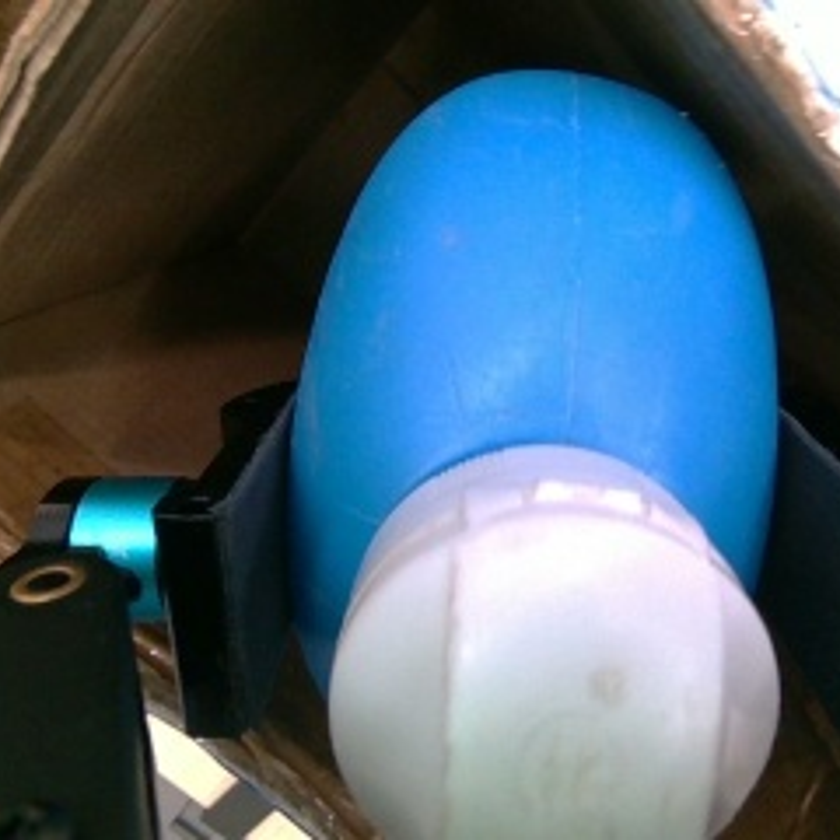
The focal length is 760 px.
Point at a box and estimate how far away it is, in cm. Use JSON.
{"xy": [82, 295], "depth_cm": 14.0}
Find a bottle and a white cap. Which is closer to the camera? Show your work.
Bottle: at (540, 404), depth ≈ 7.8 cm
White cap: at (554, 680), depth ≈ 5.6 cm
Compare the depths: 5.6 < 7.8
Answer: white cap
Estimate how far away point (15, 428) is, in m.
0.10
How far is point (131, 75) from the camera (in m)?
0.09
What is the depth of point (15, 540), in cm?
8.1
